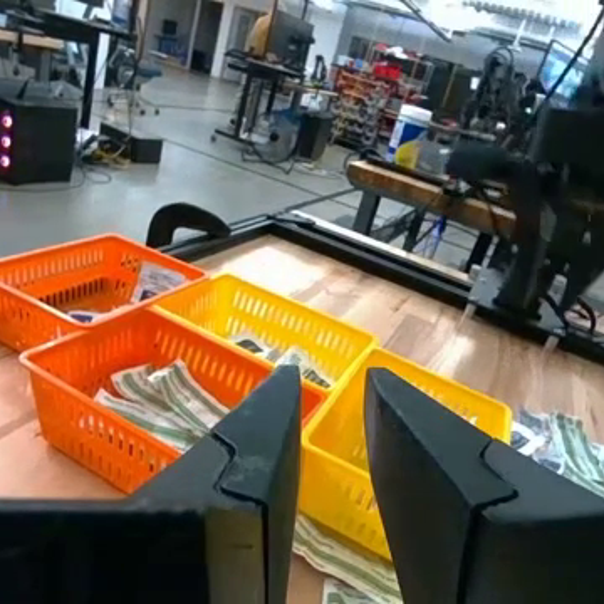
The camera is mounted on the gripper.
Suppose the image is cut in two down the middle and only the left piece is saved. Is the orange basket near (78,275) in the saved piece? yes
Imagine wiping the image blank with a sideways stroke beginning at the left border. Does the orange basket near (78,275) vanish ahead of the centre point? yes
